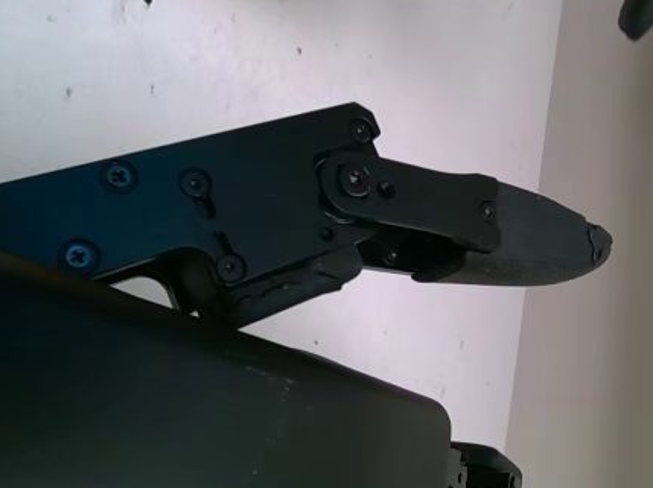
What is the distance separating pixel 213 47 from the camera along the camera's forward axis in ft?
0.77

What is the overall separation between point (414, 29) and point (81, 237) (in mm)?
344

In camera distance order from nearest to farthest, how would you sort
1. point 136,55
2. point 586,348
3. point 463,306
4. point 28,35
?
point 28,35 → point 136,55 → point 463,306 → point 586,348

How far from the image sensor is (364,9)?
32.7 cm

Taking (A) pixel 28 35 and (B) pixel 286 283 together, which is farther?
(A) pixel 28 35

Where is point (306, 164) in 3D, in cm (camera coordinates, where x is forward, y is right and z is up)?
(9.0, -0.3, 1.2)

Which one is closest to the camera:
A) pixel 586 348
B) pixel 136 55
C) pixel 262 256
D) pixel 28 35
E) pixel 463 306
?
pixel 262 256

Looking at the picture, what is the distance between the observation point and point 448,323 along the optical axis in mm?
438

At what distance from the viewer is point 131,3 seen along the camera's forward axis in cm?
20.4

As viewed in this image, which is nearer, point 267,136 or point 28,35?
point 267,136

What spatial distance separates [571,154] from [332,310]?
1.644ft

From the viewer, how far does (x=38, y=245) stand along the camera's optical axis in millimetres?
74

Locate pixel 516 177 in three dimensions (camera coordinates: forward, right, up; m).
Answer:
(0.575, 0.188, 0.066)

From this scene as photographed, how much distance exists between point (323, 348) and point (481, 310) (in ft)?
0.78

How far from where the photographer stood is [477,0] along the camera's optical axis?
0.48 m

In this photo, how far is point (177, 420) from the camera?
0.207 ft

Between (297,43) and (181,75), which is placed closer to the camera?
(181,75)

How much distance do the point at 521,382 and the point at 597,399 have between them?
0.08m

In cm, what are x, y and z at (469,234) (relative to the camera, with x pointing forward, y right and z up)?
(9.8, 2.4, 0.2)

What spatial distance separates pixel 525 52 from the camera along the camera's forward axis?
59.9cm

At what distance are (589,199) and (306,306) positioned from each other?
500 millimetres

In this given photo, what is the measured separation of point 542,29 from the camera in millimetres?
654
